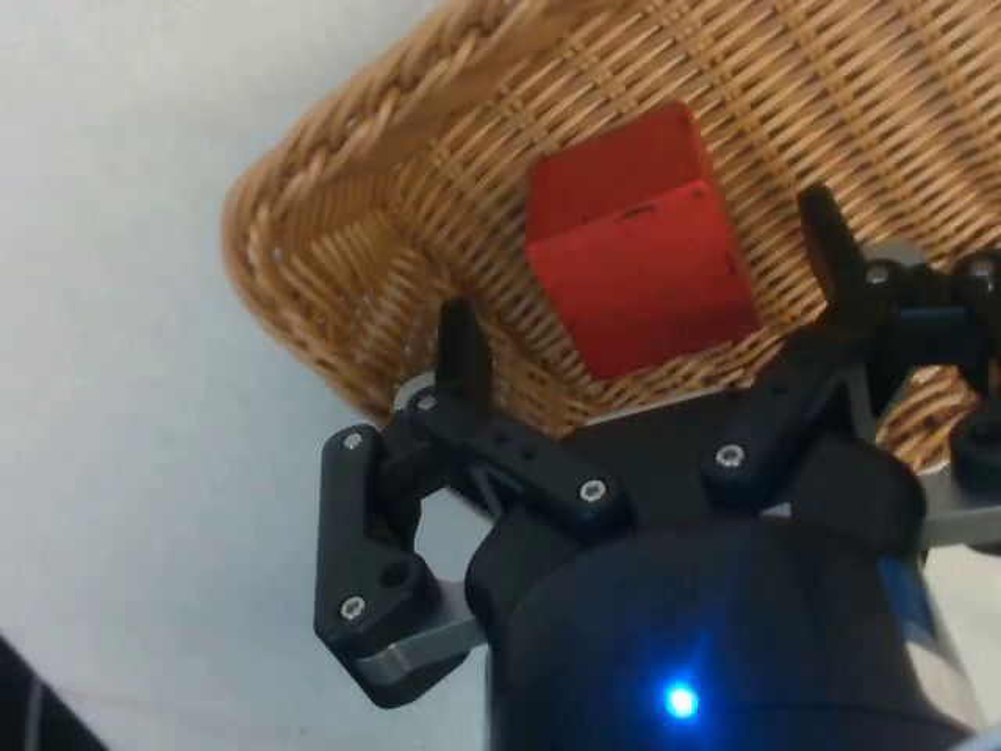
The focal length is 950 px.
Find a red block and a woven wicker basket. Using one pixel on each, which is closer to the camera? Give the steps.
Red block: pixel (634, 254), depth ≈ 23.9 cm
Woven wicker basket: pixel (380, 215), depth ≈ 29.4 cm
Comparison: 23.9 < 29.4
Closer to the camera: red block
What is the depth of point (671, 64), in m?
0.262
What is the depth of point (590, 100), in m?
0.270
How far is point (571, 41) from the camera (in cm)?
26.0
